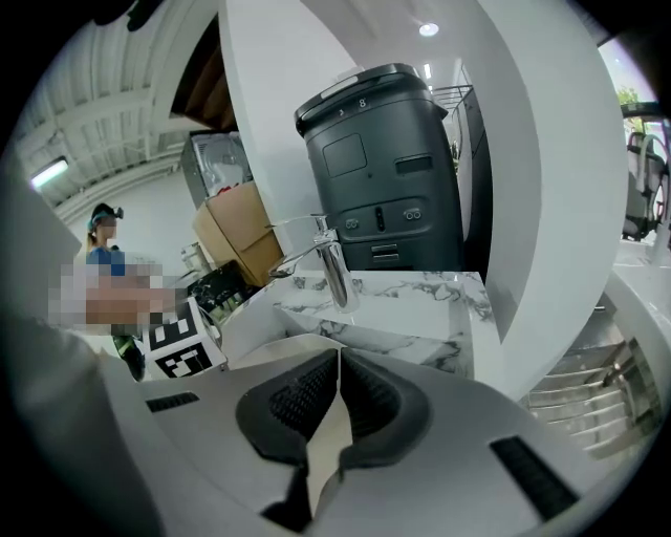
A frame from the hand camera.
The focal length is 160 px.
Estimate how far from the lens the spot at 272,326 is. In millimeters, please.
379 millimeters
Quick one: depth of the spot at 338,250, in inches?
9.6 inches
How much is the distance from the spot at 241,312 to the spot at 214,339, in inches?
7.9 inches
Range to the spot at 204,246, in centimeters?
81.9 centimeters
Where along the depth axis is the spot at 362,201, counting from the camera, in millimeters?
554 millimeters
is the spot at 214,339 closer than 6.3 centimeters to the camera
No
